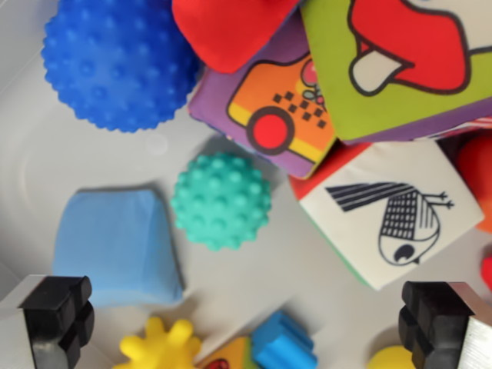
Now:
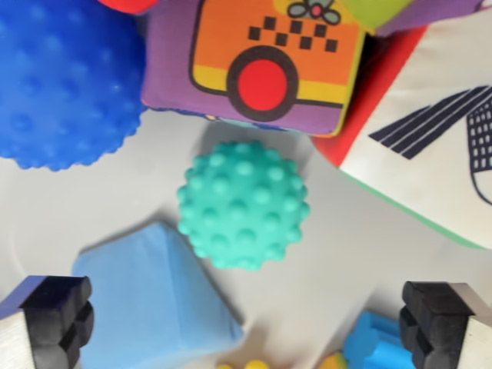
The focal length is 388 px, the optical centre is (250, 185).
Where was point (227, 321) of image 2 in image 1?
[174, 283]
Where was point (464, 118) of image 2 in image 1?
[387, 198]
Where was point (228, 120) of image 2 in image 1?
[240, 143]
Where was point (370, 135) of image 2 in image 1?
[325, 188]
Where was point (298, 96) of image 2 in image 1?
[290, 147]
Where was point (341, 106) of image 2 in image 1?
[314, 163]
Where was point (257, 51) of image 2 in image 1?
[275, 110]
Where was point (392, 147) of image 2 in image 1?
[336, 201]
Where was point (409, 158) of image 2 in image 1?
[344, 211]
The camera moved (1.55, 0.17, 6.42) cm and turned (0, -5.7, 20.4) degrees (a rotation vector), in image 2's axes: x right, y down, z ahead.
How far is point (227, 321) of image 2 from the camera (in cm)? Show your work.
In image 1: (174, 283)
Lens distortion: small
Without the rotation = (174, 283) rotated by (0, 5.7, -20.4) degrees = (251, 295)
Parallax in y = 295 - 321 = -26 px
Pixels from centre = 295 - 185 = 110 px
Depth = (focal length * move down - pixels from centre * move ahead) / parallax = (388 * 0.17 - 110 * 6.42) / (-26) = (65.96 - 706.2) / (-26) = -640.24 / (-26) = 24.6 cm
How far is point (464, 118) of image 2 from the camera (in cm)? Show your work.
In image 1: (387, 198)
Lens distortion: small
Without the rotation = (387, 198) rotated by (0, 5.7, -20.4) degrees = (427, 141)
Parallax in x = 427 - 464 = -37 px
Pixels from centre = 427 - 250 = 177 px
Depth = (focal length * move right - pixels from centre * move ahead) / parallax = (388 * 1.55 - 177 * 6.42) / (-37) = (601.4 - 1136.34) / (-37) = -534.94 / (-37) = 14.5 cm
